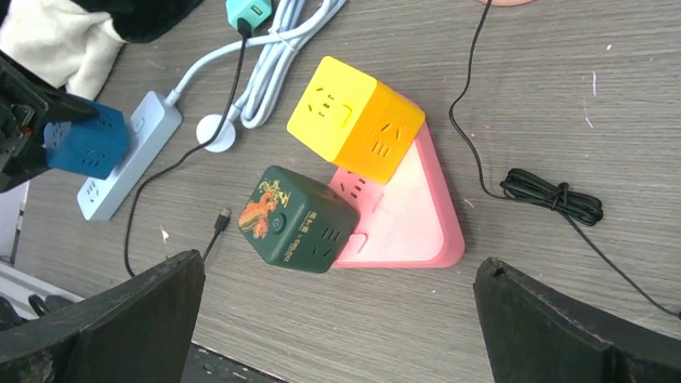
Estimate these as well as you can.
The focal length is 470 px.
If a scanner bar swept this photo starting at its right side, which would it pass over later, the yellow cube adapter or the white power strip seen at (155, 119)? The white power strip.
If someone wrongly assumed the white power strip and the yellow cube adapter were equally far from the camera, would they underestimate or overestimate how big the white power strip is compared with the yellow cube adapter? Underestimate.
Suppose one were moved onto the camera's line of sight to the other, both keeping their distances. Which of the blue plug-in socket block seen at (86, 143) or the yellow cube adapter would do the blocking? The yellow cube adapter.
Rotate this picture by 180°. Which side is the blue plug-in socket block seen at (86, 143) on relative to the yellow cube adapter, left or right? Right.
